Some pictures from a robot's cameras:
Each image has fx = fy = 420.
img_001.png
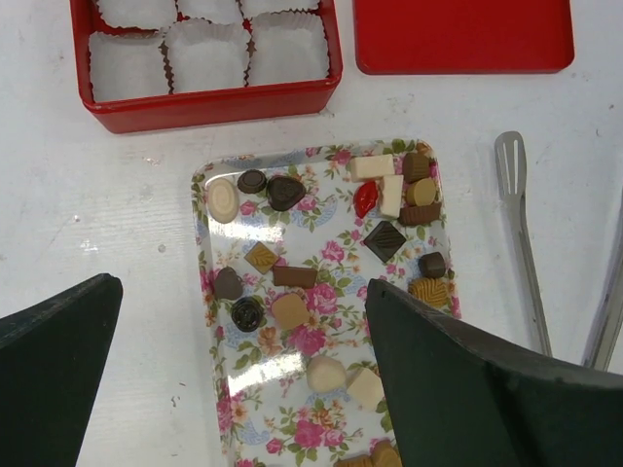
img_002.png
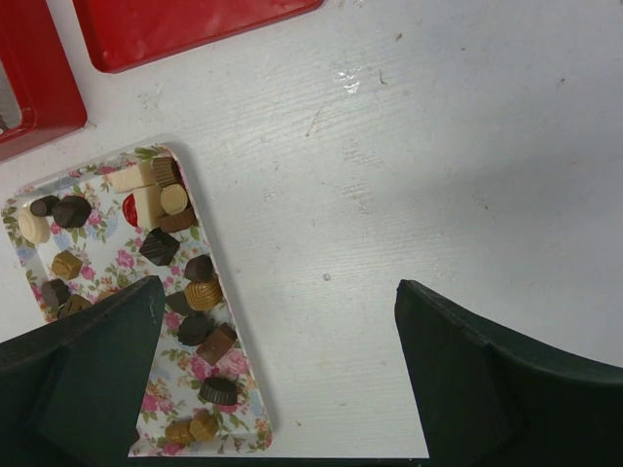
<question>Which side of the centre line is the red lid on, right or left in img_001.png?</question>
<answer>right</answer>
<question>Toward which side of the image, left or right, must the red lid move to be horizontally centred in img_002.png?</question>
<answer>right</answer>
